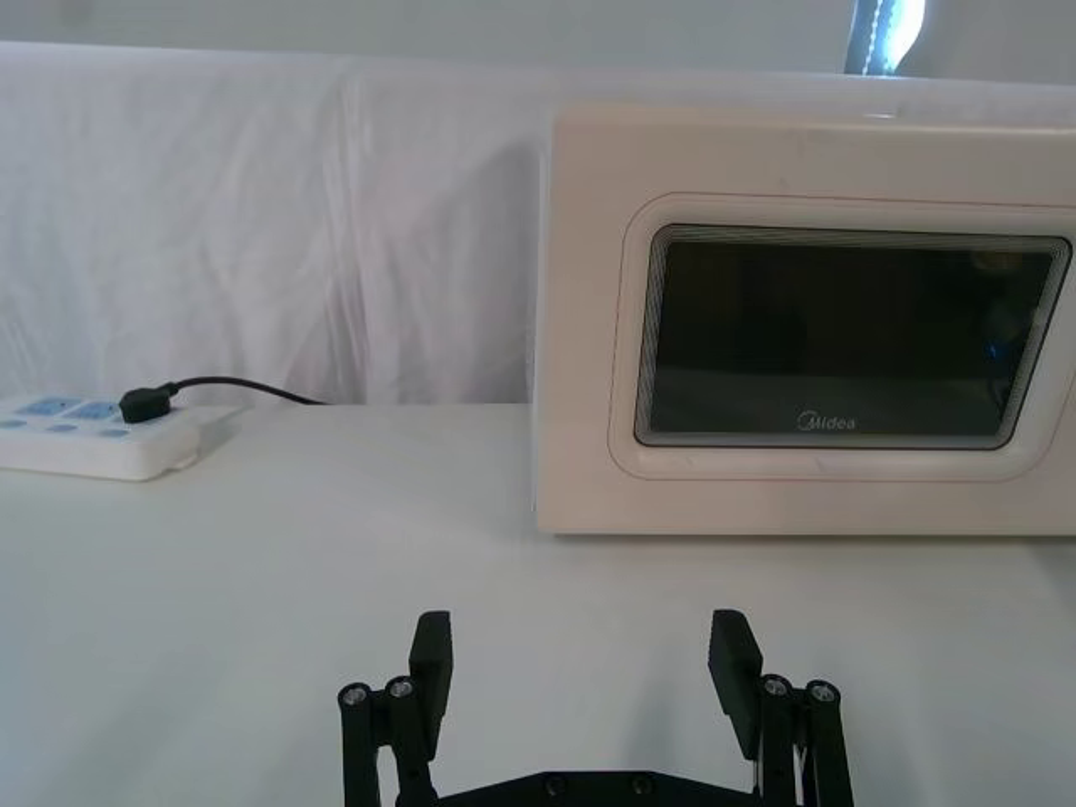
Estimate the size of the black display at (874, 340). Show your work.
Real span ≈ 22.6 cm
Edge pixels: (645, 334), (1040, 346)
Span in pixels = √((1040 - 645)² + (346 - 334)²) = 395 px
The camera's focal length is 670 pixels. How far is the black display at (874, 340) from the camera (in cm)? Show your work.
Depth = focal length · real span / span in pixels = 670 · 22.6 / 395 = 38.3 cm
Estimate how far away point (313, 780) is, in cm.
25.8
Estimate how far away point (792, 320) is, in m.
0.360
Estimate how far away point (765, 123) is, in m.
0.315
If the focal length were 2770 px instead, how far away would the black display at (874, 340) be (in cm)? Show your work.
Depth = focal length · real span / span in pixels = 2770 · 22.6 / 395 = 158.5 cm
